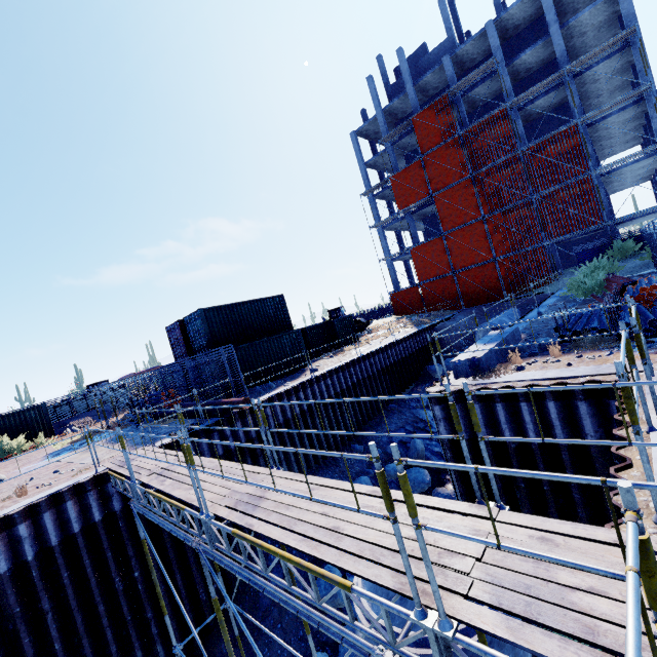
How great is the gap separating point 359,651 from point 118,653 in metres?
10.8

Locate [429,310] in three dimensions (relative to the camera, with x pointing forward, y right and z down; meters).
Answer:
(35.59, 10.96, -1.95)

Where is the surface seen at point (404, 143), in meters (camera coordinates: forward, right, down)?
(37.09, 8.64, -20.92)

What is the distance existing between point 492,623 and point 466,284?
33.2 meters

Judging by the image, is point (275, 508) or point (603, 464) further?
point (603, 464)

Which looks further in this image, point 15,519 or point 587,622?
point 15,519

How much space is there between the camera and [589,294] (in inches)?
645

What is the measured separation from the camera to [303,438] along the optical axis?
1534 centimetres

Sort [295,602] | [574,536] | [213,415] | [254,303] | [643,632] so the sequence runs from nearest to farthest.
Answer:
[643,632]
[574,536]
[295,602]
[213,415]
[254,303]

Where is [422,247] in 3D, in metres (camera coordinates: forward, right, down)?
(34.69, 9.92, -8.51)

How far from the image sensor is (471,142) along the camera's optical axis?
2962 cm

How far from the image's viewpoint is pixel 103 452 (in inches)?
508

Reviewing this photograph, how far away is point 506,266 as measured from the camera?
2981 cm

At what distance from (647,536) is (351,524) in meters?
3.13

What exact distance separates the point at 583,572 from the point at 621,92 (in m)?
45.1

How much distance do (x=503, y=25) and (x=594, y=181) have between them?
17125 millimetres

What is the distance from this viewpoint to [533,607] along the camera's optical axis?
2381mm

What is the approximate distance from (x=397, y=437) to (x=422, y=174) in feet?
88.8

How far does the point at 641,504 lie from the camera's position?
10.1 ft

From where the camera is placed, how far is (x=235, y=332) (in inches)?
776

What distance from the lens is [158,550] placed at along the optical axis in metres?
10.6

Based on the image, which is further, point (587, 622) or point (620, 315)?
point (620, 315)

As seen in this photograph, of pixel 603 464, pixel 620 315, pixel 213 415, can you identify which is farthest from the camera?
pixel 213 415
